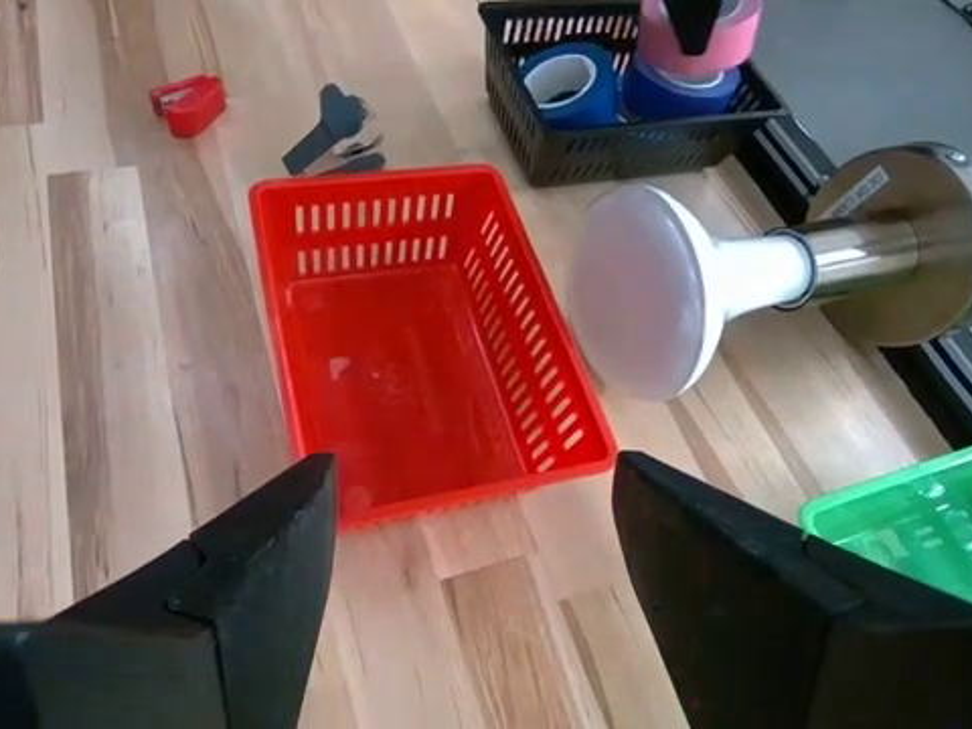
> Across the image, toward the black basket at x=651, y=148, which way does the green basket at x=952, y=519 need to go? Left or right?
left
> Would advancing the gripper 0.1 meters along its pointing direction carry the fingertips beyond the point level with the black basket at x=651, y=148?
no
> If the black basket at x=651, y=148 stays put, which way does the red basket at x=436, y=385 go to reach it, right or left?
right
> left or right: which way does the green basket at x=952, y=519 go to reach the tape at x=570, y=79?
left
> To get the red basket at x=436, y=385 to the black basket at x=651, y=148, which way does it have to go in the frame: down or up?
up
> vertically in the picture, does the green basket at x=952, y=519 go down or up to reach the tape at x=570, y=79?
up
